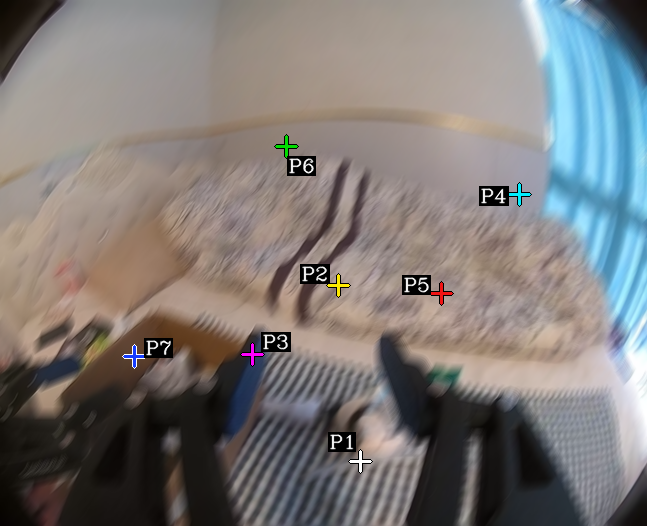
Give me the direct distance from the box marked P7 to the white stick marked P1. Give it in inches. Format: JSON {"estimate_in": 15.7}
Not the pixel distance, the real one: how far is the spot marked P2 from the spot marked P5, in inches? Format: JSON {"estimate_in": 10.0}
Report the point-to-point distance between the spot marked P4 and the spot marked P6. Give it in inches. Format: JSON {"estimate_in": 49.6}
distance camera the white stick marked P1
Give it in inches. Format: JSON {"estimate_in": 10.9}
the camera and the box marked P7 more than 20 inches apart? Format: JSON {"estimate": false}
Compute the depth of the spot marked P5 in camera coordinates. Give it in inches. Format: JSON {"estimate_in": 21.4}
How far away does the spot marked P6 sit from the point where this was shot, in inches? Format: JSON {"estimate_in": 49.5}
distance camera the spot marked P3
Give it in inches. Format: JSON {"estimate_in": 3.8}
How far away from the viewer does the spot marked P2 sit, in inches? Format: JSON {"estimate_in": 24.3}
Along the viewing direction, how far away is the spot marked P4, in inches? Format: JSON {"estimate_in": 35.5}
